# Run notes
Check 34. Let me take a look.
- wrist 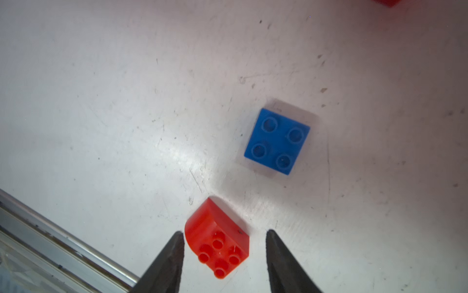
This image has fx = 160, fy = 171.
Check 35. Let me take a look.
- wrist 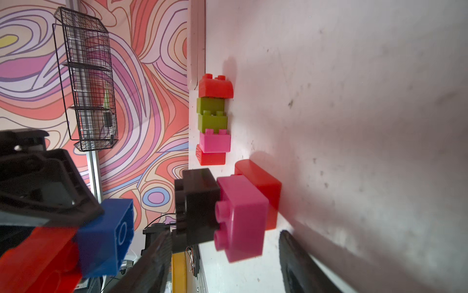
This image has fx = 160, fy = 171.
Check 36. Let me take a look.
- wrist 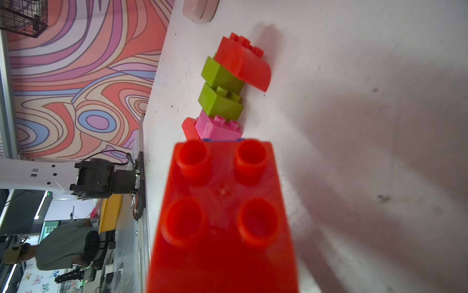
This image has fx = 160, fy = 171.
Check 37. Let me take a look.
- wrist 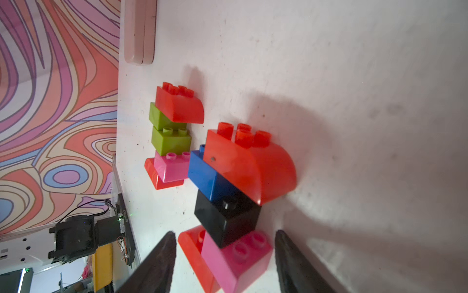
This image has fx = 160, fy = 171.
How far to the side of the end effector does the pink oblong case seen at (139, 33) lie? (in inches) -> 5.3 inches to the left
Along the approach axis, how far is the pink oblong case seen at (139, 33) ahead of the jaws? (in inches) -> 9.0 inches
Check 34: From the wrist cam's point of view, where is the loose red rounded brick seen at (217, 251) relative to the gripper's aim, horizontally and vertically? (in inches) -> 0.3 inches to the left and 1.4 inches down
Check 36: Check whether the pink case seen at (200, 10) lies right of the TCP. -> no
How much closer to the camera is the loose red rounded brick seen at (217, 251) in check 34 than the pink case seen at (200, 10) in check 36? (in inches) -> 4.2 inches
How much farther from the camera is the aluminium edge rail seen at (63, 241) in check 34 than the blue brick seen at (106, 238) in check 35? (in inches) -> 3.2 inches
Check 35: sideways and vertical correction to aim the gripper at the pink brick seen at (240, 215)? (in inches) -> 0.3 inches to the right and 0.8 inches up
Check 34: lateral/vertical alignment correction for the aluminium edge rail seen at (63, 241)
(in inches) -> 7.0 inches to the left and 3.1 inches down
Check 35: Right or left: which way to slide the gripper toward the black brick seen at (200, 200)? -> left
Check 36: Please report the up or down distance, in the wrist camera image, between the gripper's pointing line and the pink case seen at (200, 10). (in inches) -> 5.7 inches up
